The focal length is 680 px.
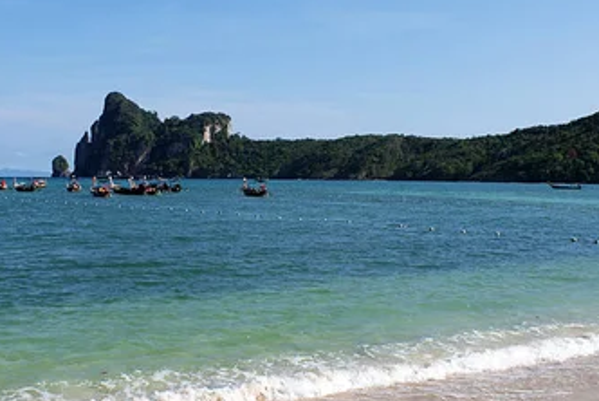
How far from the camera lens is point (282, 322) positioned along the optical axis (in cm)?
1438

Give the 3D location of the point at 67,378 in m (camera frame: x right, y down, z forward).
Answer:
(-3.46, 2.66, 9.76)

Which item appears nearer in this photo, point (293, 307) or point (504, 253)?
point (293, 307)

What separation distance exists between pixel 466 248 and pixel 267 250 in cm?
925

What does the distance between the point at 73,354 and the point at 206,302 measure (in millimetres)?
5503

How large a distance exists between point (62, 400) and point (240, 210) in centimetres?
5667

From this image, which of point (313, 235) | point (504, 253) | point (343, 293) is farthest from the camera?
point (313, 235)

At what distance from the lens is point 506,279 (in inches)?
871

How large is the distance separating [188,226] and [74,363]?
32.9 m

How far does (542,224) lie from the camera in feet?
160

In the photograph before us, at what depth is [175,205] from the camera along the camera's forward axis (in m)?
74.6

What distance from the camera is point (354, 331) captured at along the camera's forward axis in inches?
541

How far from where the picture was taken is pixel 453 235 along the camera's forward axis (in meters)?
39.2

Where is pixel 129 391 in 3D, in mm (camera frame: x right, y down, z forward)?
(-2384, 2671, 9240)

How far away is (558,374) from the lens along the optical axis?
37.4 ft

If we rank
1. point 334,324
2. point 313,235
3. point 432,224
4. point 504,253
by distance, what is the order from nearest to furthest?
point 334,324 → point 504,253 → point 313,235 → point 432,224

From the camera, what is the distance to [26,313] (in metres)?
14.6

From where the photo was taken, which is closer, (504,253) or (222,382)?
(222,382)

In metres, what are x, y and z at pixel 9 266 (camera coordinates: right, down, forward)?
(-10.00, 2.29, 22.40)

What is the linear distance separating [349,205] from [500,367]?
65264 mm

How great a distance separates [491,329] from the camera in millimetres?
14420

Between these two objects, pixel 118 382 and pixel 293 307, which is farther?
pixel 293 307

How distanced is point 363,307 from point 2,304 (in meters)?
8.62
